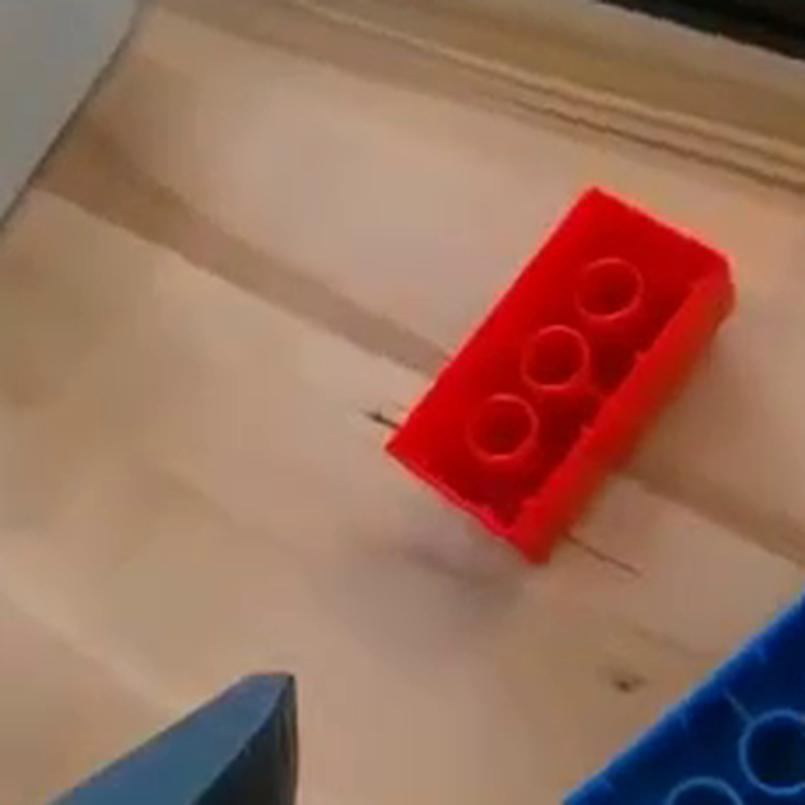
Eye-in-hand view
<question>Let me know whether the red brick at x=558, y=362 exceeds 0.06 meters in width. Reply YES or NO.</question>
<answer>NO.</answer>
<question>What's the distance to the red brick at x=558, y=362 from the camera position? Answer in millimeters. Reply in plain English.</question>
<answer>The red brick at x=558, y=362 sits 209 millimeters from the camera.</answer>
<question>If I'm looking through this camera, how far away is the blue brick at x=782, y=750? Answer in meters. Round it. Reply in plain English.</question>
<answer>The z-distance from the camera to the blue brick at x=782, y=750 is 0.18 meters.</answer>
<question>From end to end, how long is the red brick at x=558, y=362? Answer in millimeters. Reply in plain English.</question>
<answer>From one end to the other, the red brick at x=558, y=362 is roughly 64 millimeters.</answer>
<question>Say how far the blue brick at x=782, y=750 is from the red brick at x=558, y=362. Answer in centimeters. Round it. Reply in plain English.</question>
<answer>The distance of the blue brick at x=782, y=750 from the red brick at x=558, y=362 is about 8 centimeters.</answer>
